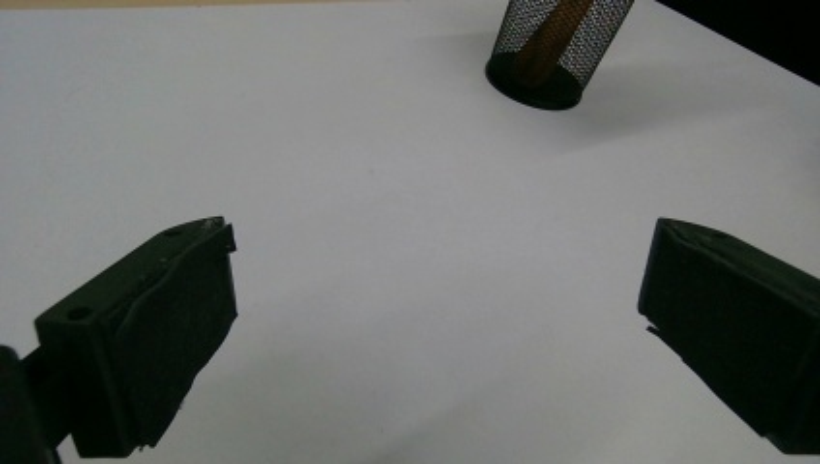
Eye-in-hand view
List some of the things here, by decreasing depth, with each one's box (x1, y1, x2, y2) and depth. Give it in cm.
1. brown wooden stick: [512, 0, 594, 89]; 30.8 cm
2. black mesh pen holder: [485, 0, 632, 110]; 30.2 cm

